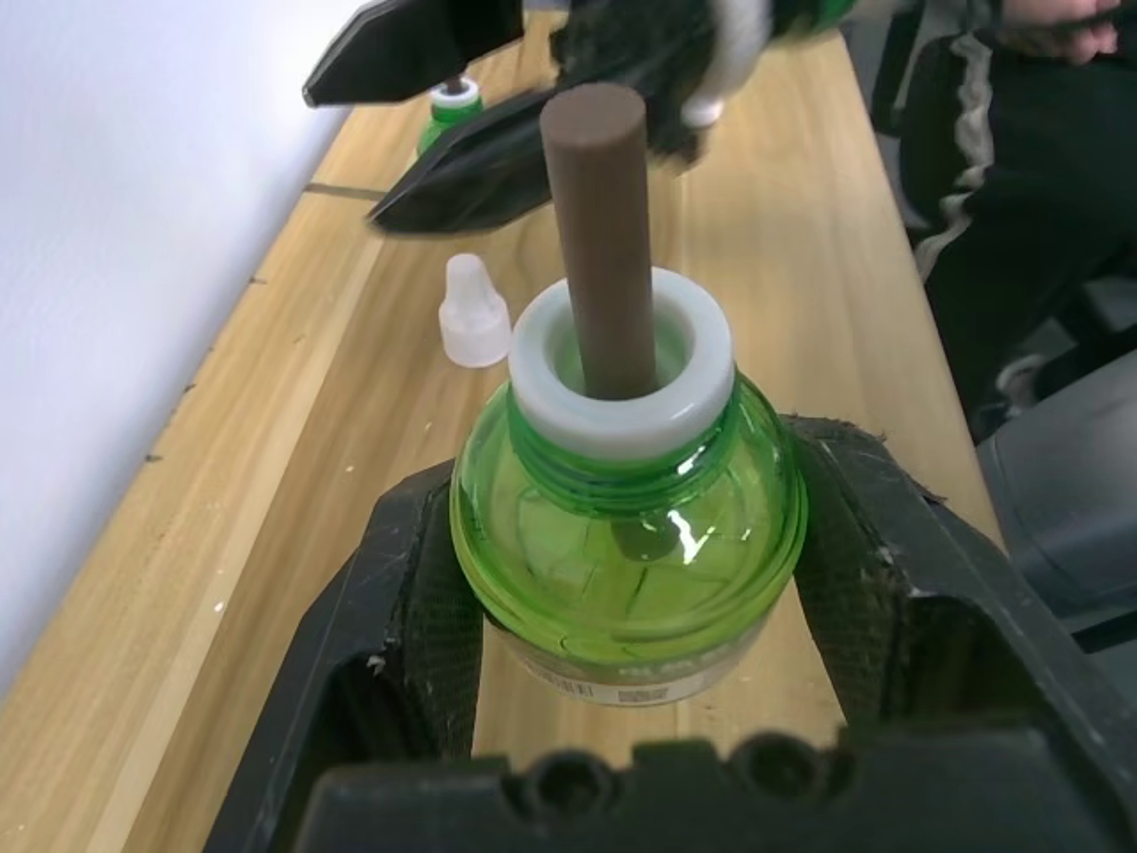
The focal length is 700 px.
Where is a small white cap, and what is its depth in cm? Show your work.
Position in the image: (475, 311)
Edge pixels: (463, 254), (482, 366)
Span in pixels = √((482 − 463)² + (366 − 254)²) = 114 px
Actual span ≈ 4.7 cm
Depth = focal length × actual span / span in pixels = 700 × 4.7 / 114 = 28.9 cm
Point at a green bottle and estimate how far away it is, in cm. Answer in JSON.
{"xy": [629, 532], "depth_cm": 7.5}
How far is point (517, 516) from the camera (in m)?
0.079
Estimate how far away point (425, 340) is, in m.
0.310
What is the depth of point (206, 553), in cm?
24.3
